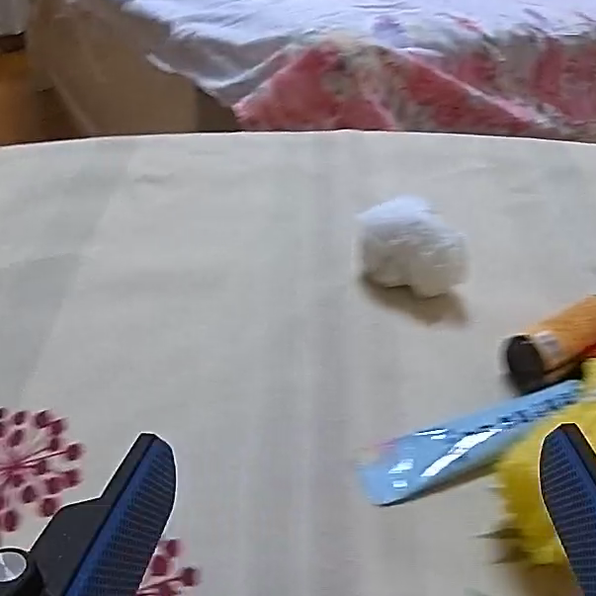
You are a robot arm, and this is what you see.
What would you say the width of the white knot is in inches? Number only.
2
